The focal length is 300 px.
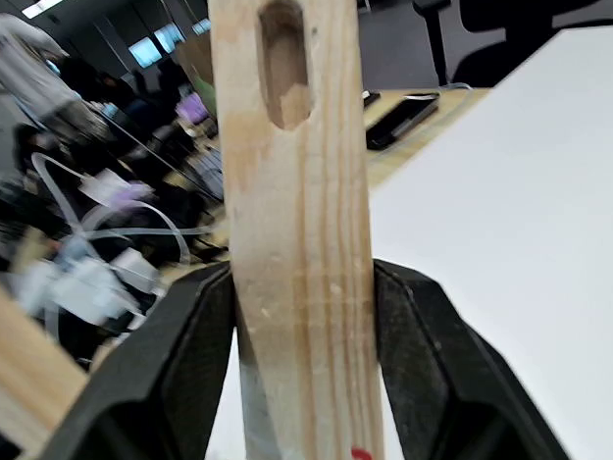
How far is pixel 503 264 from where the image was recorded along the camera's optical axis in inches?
10.83

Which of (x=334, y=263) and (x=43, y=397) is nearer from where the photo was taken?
(x=334, y=263)

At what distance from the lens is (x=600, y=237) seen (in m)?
0.255

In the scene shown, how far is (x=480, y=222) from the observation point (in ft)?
1.056

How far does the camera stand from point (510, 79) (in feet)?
1.687

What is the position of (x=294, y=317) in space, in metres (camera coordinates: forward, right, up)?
(0.081, -0.003, -0.024)

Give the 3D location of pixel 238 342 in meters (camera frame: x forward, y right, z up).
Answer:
(0.085, -0.020, -0.033)

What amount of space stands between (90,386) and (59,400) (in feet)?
0.351

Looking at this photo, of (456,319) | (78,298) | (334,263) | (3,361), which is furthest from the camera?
(78,298)

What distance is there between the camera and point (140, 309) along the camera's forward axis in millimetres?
427

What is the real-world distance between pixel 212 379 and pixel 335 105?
78 millimetres

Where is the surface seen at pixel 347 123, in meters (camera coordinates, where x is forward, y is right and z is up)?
(0.084, 0.011, 0.029)

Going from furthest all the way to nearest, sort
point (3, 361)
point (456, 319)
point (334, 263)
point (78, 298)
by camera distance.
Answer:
point (78, 298) > point (3, 361) > point (334, 263) > point (456, 319)

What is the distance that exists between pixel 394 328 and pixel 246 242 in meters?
0.045

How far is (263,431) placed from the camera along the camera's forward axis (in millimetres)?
83

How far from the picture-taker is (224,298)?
0.259ft

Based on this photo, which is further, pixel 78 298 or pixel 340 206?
pixel 78 298

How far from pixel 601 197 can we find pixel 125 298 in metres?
0.578

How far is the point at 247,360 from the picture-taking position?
0.083 metres

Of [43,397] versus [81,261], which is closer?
[43,397]

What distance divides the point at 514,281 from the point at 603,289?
5.7cm

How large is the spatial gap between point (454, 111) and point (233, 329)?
57.0cm

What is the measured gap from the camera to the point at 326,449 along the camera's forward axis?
0.269 feet
